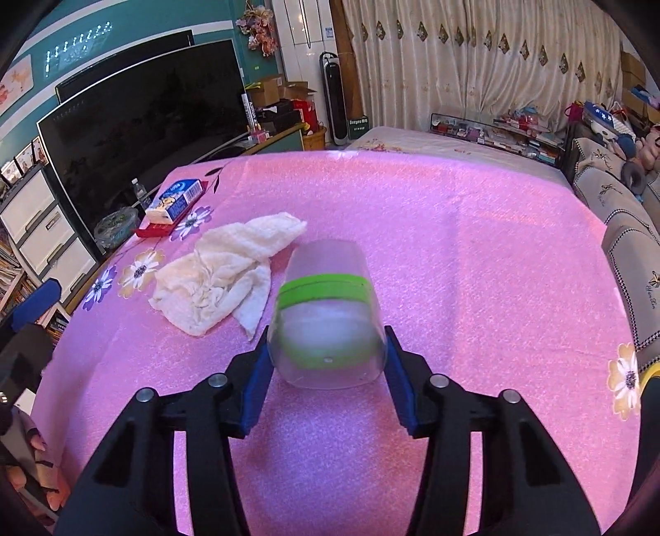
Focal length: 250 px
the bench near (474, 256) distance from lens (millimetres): 179
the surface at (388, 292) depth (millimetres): 171
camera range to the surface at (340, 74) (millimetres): 1720
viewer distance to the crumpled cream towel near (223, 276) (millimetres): 179
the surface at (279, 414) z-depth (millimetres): 124
